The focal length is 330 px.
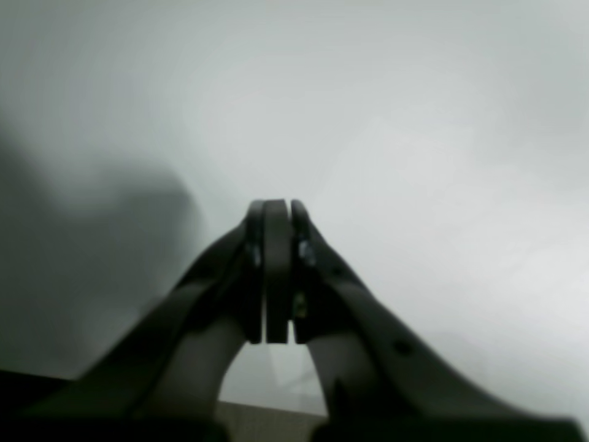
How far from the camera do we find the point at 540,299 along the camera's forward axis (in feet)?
0.56

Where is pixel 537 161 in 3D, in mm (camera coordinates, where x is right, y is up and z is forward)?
(119, 29, 172)

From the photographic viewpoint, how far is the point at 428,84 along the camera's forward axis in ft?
0.59

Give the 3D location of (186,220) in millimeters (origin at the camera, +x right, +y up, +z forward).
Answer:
(-67, 1, 201)

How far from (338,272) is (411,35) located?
0.16m

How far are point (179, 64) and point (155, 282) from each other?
0.450 ft

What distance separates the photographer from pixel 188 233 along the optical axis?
0.660ft

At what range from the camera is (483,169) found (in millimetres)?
176

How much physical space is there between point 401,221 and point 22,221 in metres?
0.25

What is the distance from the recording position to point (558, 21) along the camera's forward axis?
0.17 m

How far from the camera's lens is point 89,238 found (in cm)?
21.2

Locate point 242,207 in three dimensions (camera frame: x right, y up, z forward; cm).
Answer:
(-3.1, 0.8, 19.6)

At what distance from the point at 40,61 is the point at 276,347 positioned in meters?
0.25

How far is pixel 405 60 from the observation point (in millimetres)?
182

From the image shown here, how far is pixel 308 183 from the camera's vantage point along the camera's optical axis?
190mm

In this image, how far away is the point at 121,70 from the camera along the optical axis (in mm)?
210

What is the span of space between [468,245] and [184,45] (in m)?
0.20

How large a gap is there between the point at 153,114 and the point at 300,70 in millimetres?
95
